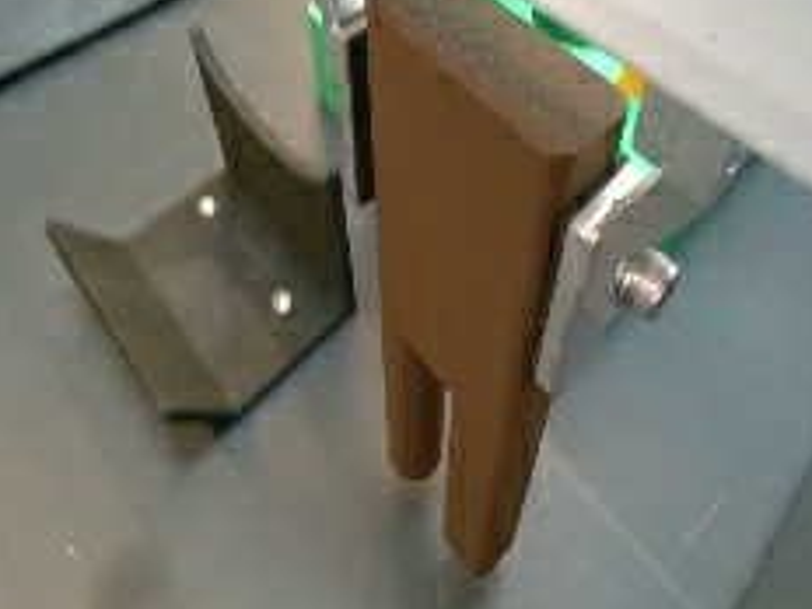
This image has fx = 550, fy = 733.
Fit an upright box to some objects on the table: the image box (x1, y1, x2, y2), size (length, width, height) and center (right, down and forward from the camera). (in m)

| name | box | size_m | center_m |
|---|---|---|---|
| black metal bracket | [49, 32, 357, 420] | [0.118, 0.105, 0.059] | [-0.106, -0.011, 0.289] |

